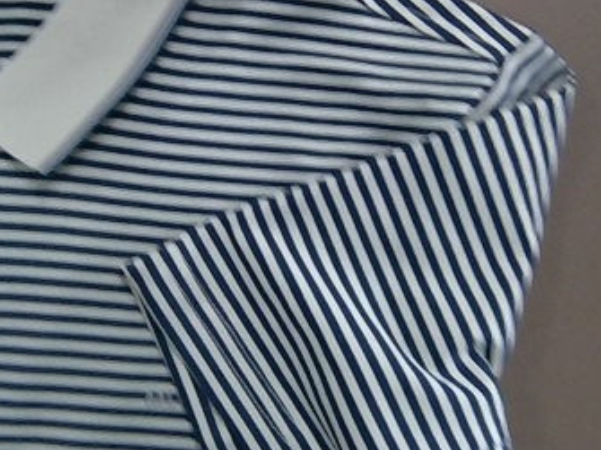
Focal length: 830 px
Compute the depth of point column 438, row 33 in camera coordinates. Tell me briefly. Maybe 30.1 centimeters.
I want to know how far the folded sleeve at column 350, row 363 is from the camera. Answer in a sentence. Its depth is about 28.4 centimeters.
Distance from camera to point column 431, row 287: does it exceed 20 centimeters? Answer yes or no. yes
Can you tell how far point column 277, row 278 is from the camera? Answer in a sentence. The depth is 29.2 centimeters.
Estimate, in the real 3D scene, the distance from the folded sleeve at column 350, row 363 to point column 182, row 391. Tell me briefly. Best guess: 6.2 centimeters.
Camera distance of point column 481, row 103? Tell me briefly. Maybe 29.7 centimeters.
